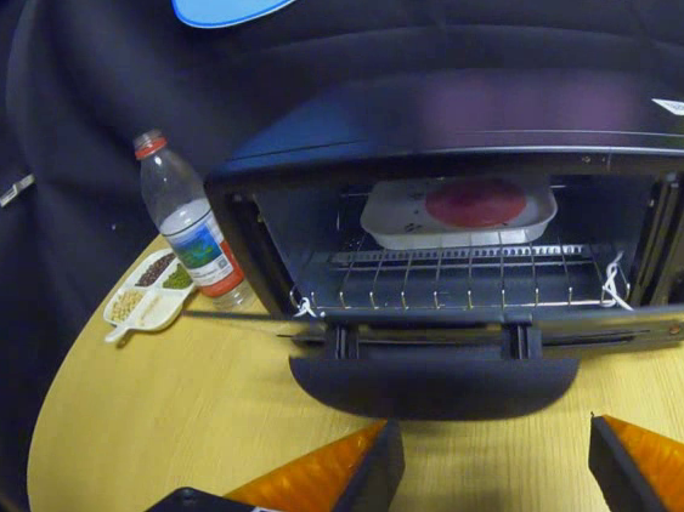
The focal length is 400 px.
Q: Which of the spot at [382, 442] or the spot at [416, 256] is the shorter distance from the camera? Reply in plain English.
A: The spot at [382, 442] is nearer.
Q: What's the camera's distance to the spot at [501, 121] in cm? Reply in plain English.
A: The camera is 18.7 centimeters from the spot at [501, 121].
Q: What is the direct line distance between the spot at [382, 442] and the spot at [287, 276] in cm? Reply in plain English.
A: Approximately 16.8 centimeters.
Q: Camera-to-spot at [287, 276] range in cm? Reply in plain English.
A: It's 27.8 centimeters away.
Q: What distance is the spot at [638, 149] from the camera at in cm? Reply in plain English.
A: The depth is 13.5 centimeters.
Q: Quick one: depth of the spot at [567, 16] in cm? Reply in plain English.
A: Roughly 40.9 centimeters.
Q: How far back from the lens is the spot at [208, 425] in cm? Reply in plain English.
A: It's 30.7 centimeters away.
